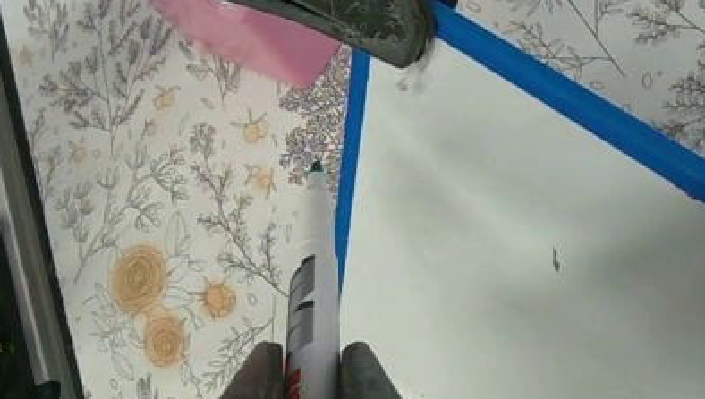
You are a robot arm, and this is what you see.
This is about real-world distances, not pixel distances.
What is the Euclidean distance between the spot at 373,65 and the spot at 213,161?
About 24.3 cm apart.
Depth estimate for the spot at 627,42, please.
Its depth is about 35.6 cm.
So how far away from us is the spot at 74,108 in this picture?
48.6 cm or so.
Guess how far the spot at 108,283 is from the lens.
I'd estimate 43.8 cm.
